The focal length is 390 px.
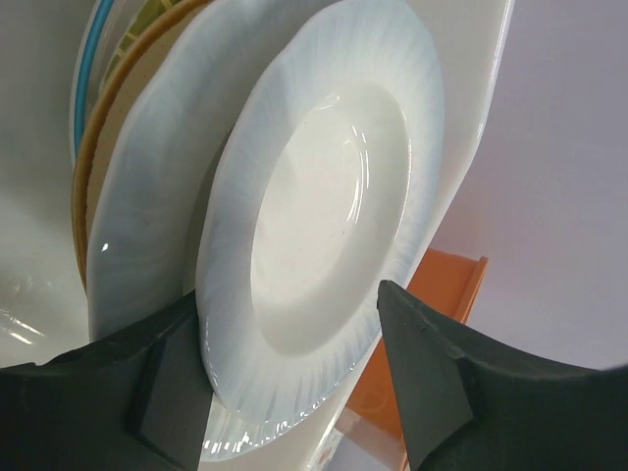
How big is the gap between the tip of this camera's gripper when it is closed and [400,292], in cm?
4.1

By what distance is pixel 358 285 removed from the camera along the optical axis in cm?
22.1

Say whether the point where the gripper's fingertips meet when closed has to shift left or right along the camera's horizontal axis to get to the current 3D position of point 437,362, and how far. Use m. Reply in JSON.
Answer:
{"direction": "right", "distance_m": 0.030}

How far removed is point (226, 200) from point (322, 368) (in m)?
0.123

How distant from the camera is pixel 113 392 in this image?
0.063m

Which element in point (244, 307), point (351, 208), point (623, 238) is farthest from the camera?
point (623, 238)

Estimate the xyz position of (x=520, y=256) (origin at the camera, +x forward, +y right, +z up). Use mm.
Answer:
(552, 310, -25)

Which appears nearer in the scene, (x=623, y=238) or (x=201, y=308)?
(x=201, y=308)

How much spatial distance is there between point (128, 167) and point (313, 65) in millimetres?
63

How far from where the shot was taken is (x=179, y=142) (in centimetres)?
10.2

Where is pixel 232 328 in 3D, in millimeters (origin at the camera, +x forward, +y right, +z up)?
(132, -25, -30)

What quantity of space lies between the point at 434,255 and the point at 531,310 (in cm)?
27.4

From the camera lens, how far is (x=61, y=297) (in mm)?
194

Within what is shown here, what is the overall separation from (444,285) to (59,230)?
0.412m

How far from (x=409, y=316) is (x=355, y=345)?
123 millimetres

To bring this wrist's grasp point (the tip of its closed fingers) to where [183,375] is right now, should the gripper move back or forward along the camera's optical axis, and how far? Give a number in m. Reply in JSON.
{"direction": "back", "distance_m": 0.051}

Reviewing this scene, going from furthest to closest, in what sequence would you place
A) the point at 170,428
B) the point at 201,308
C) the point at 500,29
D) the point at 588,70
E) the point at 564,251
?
the point at 564,251 → the point at 588,70 → the point at 500,29 → the point at 201,308 → the point at 170,428

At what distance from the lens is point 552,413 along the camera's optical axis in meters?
0.050

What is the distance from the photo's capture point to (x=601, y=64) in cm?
30.6

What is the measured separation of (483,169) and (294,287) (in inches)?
13.97

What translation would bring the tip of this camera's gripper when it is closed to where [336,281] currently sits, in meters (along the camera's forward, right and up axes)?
(0.071, 0.018, -0.006)

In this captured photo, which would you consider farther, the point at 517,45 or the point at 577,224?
the point at 577,224

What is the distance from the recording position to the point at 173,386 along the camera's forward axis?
0.299 ft

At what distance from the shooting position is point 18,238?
0.168 metres

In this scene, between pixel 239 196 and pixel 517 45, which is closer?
pixel 239 196

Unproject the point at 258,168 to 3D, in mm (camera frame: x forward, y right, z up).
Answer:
(116, -14, 21)

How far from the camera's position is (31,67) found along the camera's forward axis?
15.1cm
